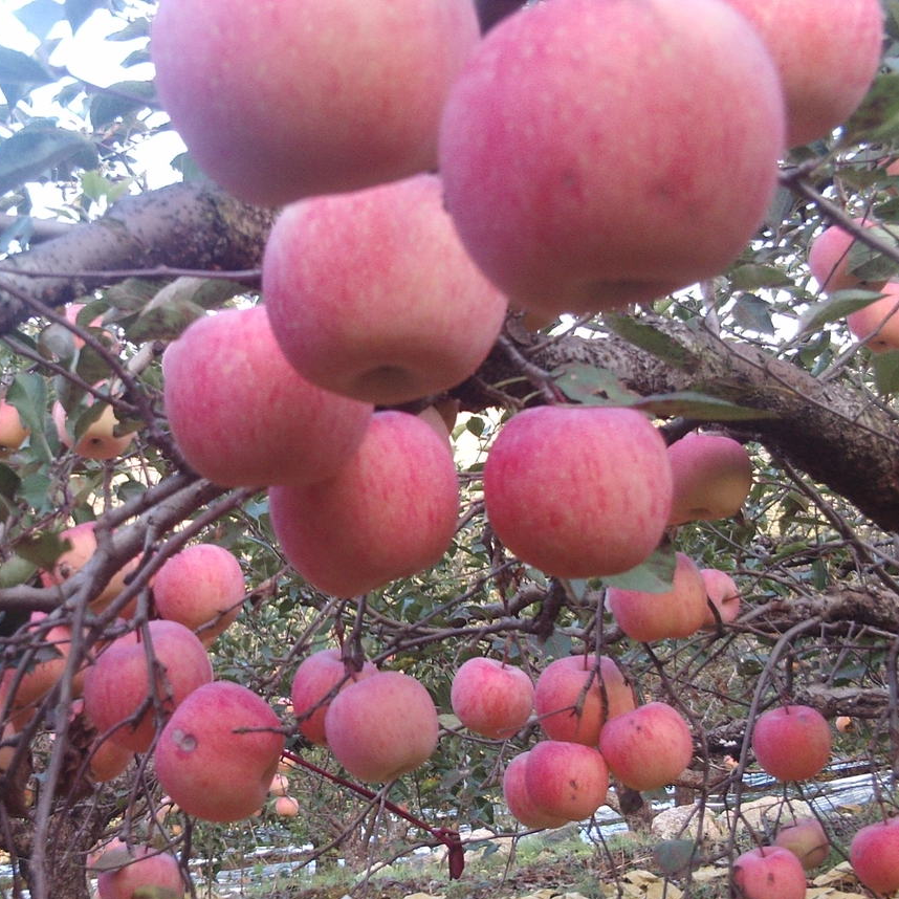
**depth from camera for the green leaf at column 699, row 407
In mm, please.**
Approximately 498mm

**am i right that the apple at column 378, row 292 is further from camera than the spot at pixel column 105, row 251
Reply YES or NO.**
NO

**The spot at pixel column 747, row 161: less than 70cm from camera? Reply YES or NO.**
YES

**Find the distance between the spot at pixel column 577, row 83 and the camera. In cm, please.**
Approximately 31.9cm

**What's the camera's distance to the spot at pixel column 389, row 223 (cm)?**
Approximately 42.9cm

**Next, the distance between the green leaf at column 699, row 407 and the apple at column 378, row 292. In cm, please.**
Approximately 16.6cm

